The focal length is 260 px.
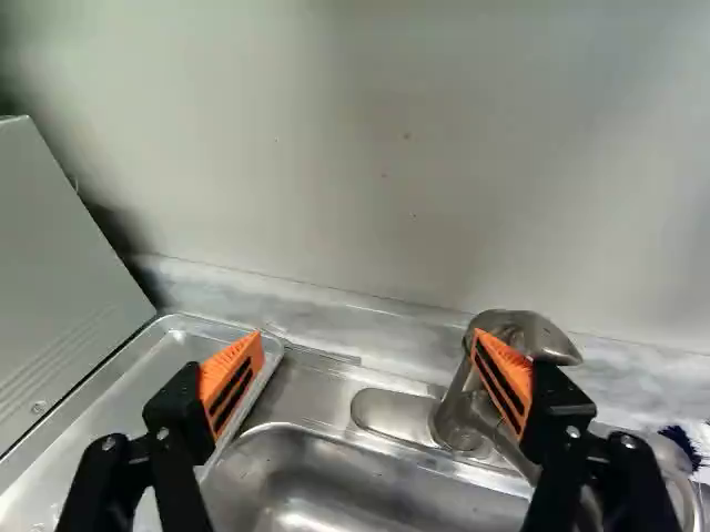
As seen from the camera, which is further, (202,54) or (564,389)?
(202,54)

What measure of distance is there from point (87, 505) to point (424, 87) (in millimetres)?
298

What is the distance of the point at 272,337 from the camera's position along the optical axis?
15.64 inches

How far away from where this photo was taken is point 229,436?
11.93 inches

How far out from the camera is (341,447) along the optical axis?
12.40 inches

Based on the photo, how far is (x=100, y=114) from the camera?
30.2 centimetres

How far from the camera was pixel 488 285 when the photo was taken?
0.311 m

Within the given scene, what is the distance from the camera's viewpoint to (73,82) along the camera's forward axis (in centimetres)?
28.5

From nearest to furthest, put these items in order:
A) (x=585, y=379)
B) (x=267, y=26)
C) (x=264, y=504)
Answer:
1. (x=267, y=26)
2. (x=585, y=379)
3. (x=264, y=504)

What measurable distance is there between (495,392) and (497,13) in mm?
251

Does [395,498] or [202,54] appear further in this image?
[395,498]

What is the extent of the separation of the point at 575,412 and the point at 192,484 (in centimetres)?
14.5

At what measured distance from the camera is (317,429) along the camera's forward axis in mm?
324

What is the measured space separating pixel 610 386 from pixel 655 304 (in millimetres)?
112

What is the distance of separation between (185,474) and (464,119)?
28.0 centimetres

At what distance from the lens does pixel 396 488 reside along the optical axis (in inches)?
12.83

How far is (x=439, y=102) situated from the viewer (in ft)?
0.709

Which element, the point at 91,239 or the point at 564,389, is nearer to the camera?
the point at 564,389

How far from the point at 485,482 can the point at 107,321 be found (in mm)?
520

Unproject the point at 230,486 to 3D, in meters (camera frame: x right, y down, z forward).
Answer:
(-0.162, 0.248, 0.311)

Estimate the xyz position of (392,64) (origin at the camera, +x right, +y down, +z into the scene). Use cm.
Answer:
(2.2, -17.2, 20.9)

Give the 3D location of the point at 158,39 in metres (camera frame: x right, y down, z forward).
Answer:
(-0.197, -0.227, 0.238)

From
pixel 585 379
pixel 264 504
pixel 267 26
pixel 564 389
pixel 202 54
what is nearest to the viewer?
pixel 564 389
